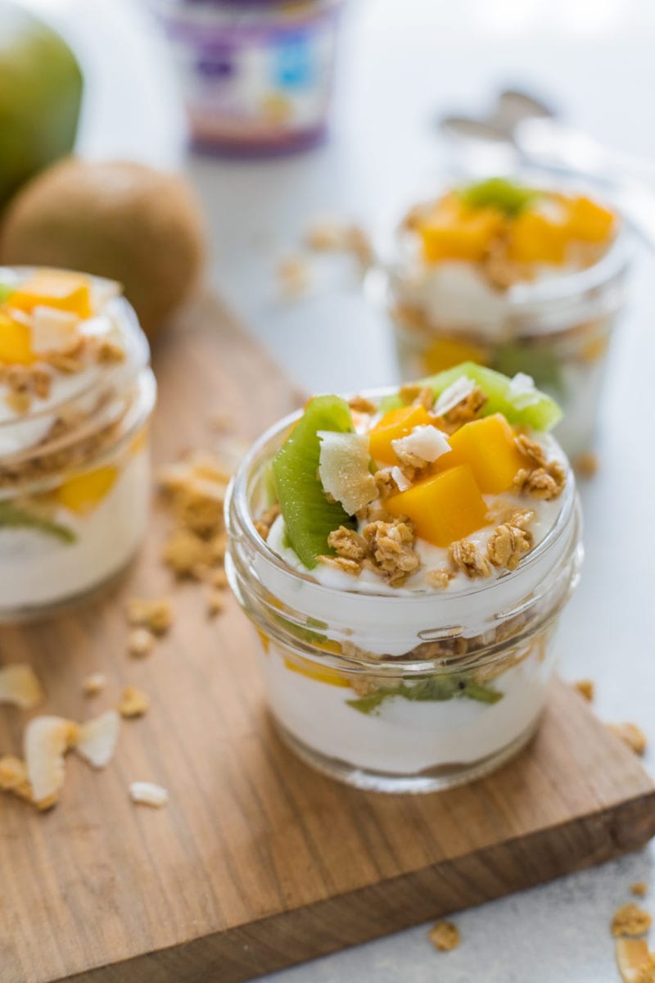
the sliced kiwi piece at [308, 482] measured width:
1.7 centimeters
the blurred background jar at [512, 291] observed depth:
46.9 centimeters
the toasted coconut chip at [47, 753] est. width:
0.9 centimeters
the diced mango cube at [442, 505] observed depth:
36.8 centimeters
the diced mango cube at [442, 505] - width:
2.0 centimeters
the yogurt container at [408, 615] camera range:
36.2 centimeters
